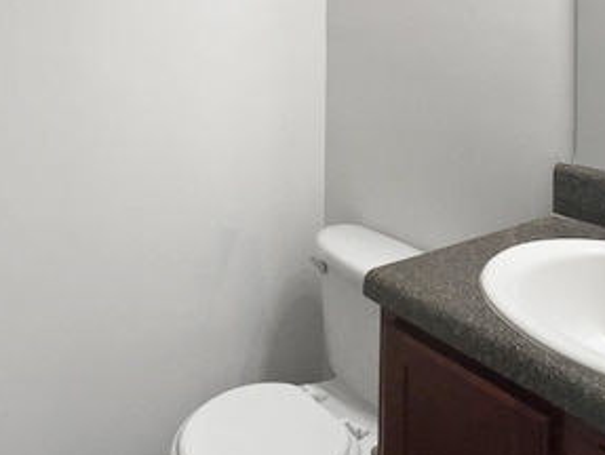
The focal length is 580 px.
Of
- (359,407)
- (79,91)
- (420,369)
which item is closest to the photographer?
(420,369)

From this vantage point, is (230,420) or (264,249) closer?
(230,420)

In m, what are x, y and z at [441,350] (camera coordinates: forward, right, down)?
(0.92, 0.19, 0.17)

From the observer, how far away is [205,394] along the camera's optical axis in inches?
72.1

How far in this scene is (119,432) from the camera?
167 centimetres

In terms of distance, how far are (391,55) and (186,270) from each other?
2.78ft

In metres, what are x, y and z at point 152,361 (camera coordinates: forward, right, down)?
(1.69, -0.43, 0.37)

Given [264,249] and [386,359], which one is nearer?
[386,359]

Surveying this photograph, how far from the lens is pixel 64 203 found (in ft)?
4.62

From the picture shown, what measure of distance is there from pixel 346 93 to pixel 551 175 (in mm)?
659

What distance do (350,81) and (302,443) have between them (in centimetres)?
100

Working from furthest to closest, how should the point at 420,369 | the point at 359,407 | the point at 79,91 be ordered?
the point at 359,407 → the point at 79,91 → the point at 420,369

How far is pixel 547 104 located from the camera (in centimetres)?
134

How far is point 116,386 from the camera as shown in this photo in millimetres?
1630

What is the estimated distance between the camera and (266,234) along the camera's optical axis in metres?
1.85

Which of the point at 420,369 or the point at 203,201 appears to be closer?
the point at 420,369

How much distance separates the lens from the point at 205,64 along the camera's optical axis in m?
1.56

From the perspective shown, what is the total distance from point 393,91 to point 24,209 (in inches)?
40.7

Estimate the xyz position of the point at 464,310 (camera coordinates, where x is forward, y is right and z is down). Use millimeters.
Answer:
(882, 219, 107)

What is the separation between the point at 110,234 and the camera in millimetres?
1509

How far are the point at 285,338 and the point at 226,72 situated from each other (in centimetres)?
89

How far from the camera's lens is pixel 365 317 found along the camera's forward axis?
1.60 m

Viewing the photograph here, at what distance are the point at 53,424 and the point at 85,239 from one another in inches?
19.0
